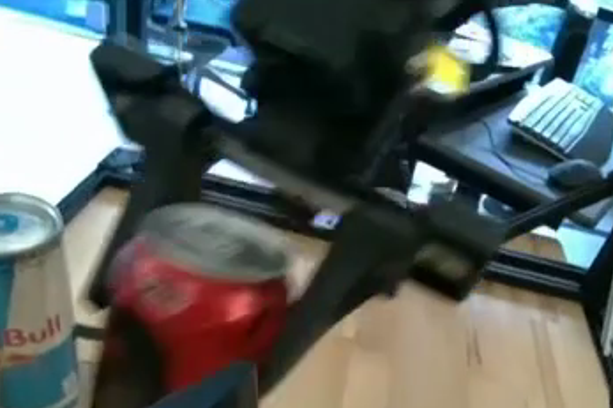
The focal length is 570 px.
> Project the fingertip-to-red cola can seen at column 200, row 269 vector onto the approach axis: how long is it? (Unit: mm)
72
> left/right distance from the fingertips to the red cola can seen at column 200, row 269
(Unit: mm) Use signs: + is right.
-65
